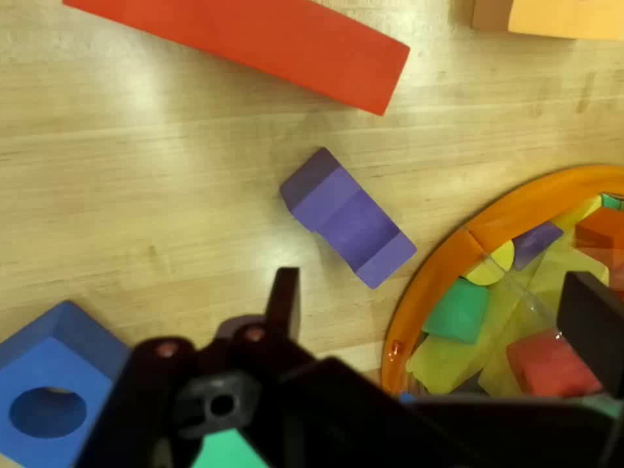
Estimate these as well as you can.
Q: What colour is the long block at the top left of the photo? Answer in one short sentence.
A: The long block is red.
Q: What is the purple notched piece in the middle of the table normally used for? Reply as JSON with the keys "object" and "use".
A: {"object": "purple notched toy block", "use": "building and stacking in play"}
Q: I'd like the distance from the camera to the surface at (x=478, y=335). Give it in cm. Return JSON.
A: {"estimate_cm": 30.0}
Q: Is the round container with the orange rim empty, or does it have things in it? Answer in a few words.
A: It has things in it.
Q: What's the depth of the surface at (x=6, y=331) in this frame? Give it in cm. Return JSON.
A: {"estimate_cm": 29.6}
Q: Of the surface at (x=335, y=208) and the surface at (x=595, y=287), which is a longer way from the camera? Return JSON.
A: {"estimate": "surface at (x=335, y=208)"}
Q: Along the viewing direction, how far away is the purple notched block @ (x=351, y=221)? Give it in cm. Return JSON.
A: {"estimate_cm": 27.5}
